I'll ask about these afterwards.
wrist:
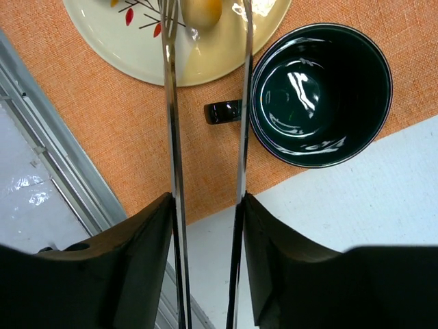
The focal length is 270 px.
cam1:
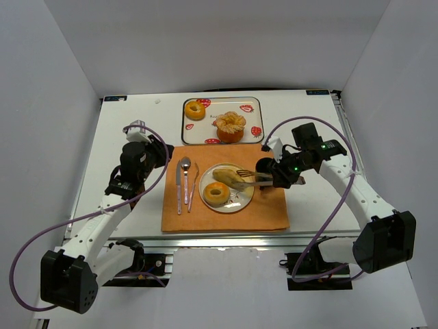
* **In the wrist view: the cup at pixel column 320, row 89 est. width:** 3.3 inches.
